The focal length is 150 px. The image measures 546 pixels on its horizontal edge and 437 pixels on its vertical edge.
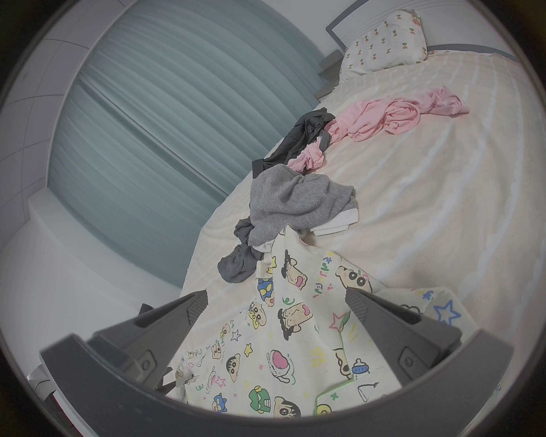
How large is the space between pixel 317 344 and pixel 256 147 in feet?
4.593

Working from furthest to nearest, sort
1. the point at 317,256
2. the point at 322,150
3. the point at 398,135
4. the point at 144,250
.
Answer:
the point at 144,250, the point at 322,150, the point at 398,135, the point at 317,256

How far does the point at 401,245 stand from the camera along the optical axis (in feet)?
0.458

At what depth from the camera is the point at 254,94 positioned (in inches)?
40.84

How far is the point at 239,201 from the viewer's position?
0.771 meters

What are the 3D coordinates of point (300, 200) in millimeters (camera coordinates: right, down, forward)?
(48, -33, 260)

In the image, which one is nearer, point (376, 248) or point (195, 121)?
point (376, 248)

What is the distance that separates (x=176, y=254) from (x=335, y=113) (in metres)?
2.098

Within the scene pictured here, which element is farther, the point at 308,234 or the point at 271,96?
the point at 271,96

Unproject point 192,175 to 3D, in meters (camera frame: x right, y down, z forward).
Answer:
(-0.768, -0.408, 1.264)

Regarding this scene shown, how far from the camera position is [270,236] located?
0.285 meters

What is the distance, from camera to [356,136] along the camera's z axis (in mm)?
325

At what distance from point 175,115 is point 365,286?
158.8cm

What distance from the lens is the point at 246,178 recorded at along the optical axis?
108.1 cm

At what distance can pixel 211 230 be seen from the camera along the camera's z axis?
901mm

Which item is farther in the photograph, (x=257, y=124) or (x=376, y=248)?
(x=257, y=124)

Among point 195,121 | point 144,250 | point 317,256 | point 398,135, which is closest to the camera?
point 317,256

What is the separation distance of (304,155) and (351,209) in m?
0.221

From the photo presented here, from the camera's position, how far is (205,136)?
1.126m

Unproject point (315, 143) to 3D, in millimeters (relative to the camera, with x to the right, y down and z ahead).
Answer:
(119, -211, 380)

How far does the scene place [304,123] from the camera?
41.2 cm

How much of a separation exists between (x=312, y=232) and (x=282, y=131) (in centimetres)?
128.6

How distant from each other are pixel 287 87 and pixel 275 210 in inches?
55.58
